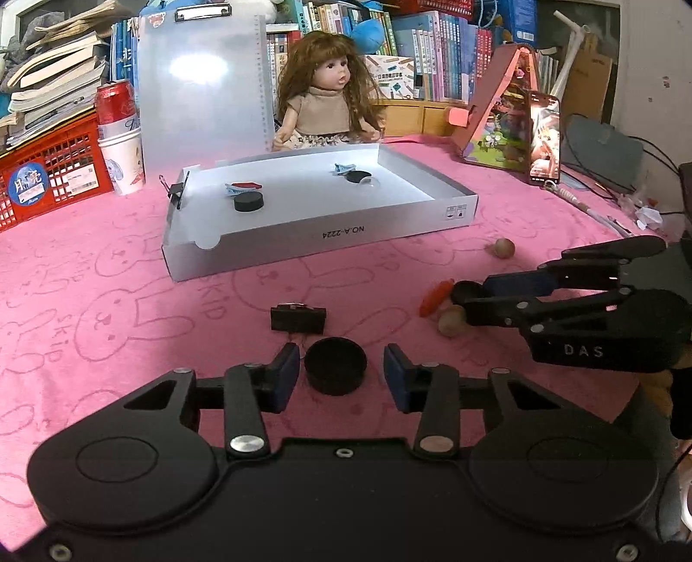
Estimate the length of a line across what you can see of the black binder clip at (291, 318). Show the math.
Real span ~ 3.5 cm
Edge pixels: (270, 317), (325, 320)
Apparent span = sqrt((325 - 270)**2 + (320 - 317)**2) = 55 px
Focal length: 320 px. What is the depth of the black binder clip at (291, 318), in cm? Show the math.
Distance = focal length * real span / apparent span = 320 * 3.5 / 55 = 20.4 cm
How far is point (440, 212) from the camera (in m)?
0.300
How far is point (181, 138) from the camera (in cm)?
43.4
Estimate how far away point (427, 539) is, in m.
0.035
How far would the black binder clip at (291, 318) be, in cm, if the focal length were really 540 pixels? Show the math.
Distance = focal length * real span / apparent span = 540 * 3.5 / 55 = 34.4 cm
